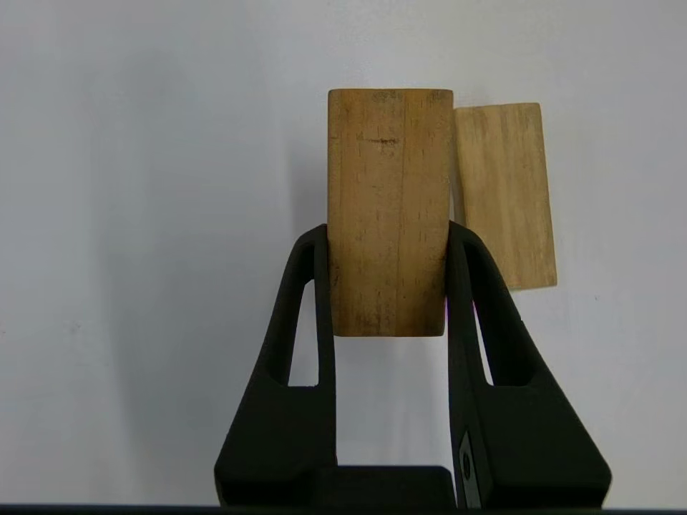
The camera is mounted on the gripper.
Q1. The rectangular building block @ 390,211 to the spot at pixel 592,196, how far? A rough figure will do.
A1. Roughly 119 millimetres in a straight line.

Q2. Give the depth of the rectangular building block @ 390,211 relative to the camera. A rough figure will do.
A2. Its depth is about 120 millimetres.

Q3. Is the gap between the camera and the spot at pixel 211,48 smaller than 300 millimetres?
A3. yes

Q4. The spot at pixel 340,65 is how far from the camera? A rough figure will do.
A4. Close to 186 millimetres.

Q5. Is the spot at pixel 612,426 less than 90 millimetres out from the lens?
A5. no

